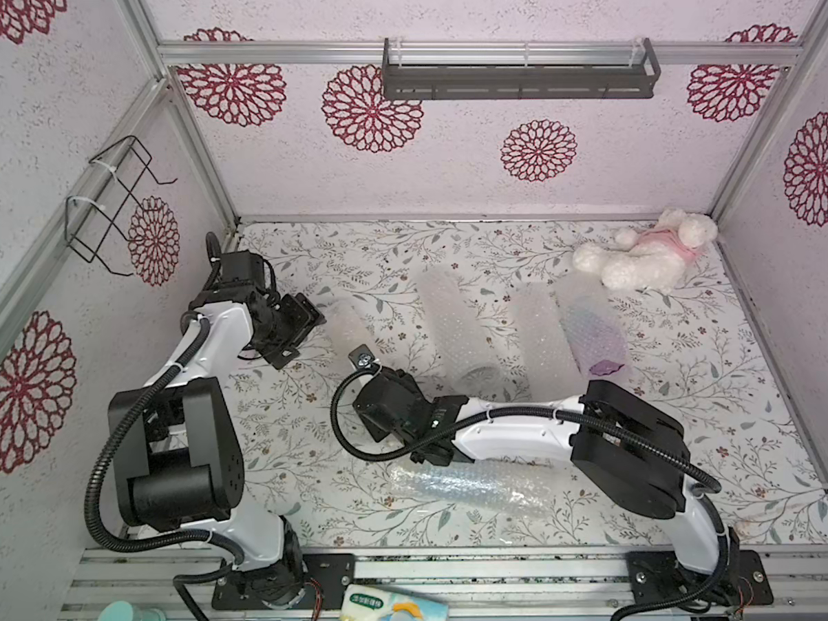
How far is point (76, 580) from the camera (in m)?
0.770
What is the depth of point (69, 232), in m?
0.706
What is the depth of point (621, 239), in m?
1.163
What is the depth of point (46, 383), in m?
0.713
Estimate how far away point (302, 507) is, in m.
0.827
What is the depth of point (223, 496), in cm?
46.7
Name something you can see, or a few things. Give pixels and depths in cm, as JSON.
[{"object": "bubble wrapped purple vase", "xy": [595, 331], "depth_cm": 93.0}, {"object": "white pink plush toy", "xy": [646, 261], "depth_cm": 101.0}]
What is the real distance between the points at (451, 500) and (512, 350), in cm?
31.5
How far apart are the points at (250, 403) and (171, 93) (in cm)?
60.4
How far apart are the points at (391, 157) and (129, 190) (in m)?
0.521
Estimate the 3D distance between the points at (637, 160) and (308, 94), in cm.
73.0
